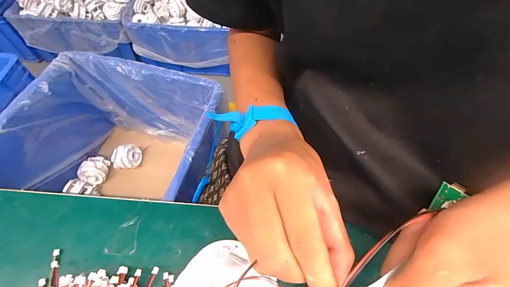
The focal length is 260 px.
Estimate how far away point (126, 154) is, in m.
0.74
